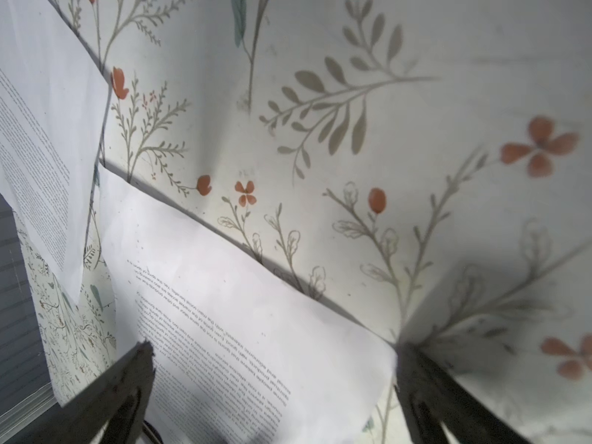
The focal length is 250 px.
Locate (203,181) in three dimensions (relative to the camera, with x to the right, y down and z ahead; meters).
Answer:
(-0.046, -0.019, 0.120)

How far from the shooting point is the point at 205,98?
4.10 inches

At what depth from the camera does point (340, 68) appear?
77 mm

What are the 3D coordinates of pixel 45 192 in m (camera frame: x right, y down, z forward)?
(-0.252, -0.028, 0.230)

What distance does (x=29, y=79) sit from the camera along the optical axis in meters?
0.17

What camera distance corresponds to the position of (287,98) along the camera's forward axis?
8.8 cm

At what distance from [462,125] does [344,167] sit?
33 millimetres

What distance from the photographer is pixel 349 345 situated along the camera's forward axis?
0.11 metres

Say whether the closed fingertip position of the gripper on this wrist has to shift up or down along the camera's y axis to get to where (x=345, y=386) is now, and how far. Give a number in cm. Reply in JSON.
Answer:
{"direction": "down", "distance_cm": 2.2}

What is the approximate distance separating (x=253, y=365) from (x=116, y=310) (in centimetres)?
17.3

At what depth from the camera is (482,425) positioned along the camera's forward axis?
65 millimetres

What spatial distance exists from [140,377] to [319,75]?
11.0 centimetres

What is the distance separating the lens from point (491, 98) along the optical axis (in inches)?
2.54

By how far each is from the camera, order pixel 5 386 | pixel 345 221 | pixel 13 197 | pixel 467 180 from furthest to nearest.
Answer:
1. pixel 5 386
2. pixel 13 197
3. pixel 345 221
4. pixel 467 180

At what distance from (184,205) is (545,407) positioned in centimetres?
15.8

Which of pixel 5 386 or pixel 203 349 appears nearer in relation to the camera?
pixel 203 349

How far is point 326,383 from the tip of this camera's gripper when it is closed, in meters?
0.04

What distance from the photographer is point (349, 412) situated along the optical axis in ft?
0.40

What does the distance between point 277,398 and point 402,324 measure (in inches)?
3.72

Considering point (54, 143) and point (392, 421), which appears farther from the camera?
point (54, 143)

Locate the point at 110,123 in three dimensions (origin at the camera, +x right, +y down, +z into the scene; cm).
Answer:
(-11.3, -5.6, 14.2)

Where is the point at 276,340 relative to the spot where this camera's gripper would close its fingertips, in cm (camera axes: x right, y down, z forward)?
(-0.2, 0.9, 3.7)

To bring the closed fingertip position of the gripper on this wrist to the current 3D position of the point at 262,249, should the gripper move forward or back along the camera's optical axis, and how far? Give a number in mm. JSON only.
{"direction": "forward", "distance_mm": 21}

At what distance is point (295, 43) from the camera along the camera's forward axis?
81 millimetres

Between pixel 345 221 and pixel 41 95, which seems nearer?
pixel 345 221

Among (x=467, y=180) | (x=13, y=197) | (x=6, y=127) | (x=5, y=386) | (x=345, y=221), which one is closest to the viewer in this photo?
(x=467, y=180)

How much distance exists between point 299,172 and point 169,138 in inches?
2.96
